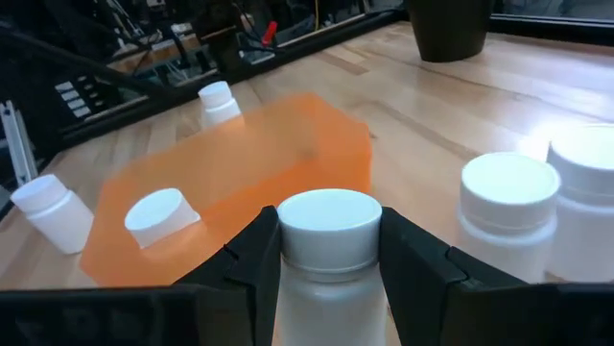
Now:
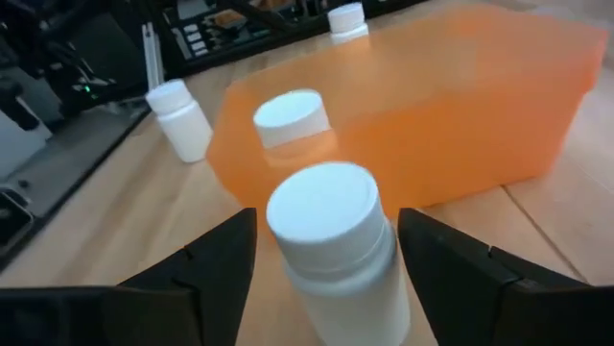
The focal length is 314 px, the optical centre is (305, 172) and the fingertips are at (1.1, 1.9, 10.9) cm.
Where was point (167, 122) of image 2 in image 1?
[38, 220]
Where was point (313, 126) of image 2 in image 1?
[180, 221]
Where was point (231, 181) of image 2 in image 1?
[110, 283]
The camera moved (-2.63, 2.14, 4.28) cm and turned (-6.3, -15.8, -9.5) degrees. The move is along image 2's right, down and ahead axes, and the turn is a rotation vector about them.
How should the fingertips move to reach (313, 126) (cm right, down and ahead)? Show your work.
Same point in image 1: (180, 221)
Lens distortion: small
Without the rotation = (180, 221) rotated by (6.3, 15.8, 9.5) degrees = (270, 171)
Shift in y = 171 - 126 = 45 px
Pixels from centre = 171 - 172 = -1 px
Depth = (focal length * move down - pixels from centre * move ahead) / shift = (314 * 2.14 - (-1) * 4.28) / 45 = (671.96 - (-4.28)) / 45 = 676.24 / 45 = 15.0 cm
Right of the camera = (x - centre x) * depth / focal length = (313 - 305) * 15.0 / 314 = 0.4 cm
Down from the camera = (y - centre y) * depth / focal length = (126 - 172) * 15.0 / 314 = -2.2 cm
From the fingertips = (right, down, depth) - fingertips = (0.4, -2.2, 15.0) - (1.1, 1.9, 10.9) = (-0.7, -4.1, 4.1) cm
Between the fingers? no
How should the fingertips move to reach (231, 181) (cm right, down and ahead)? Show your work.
Same point in image 1: (110, 283)
Lens distortion: small
Without the rotation = (110, 283) rotated by (6.3, 15.8, 9.5) degrees = (207, 213)
Shift in y = 213 - 181 = 32 px
Pixels from centre = 213 - 172 = 41 px
Depth = (focal length * move down - pixels from centre * move ahead) / shift = (314 * 2.14 - 41 * 4.28) / 32 = (671.96 - 175.48) / 32 = 496.48 / 32 = 15.5 cm
Right of the camera = (x - centre x) * depth / focal length = (231 - 305) * 15.5 / 314 = -3.7 cm
Down from the camera = (y - centre y) * depth / focal length = (181 - 172) * 15.5 / 314 = 0.4 cm
From the fingertips = (right, down, depth) - fingertips = (-3.7, 0.4, 15.5) - (1.1, 1.9, 10.9) = (-4.8, -1.5, 4.6) cm
Between the fingers? no
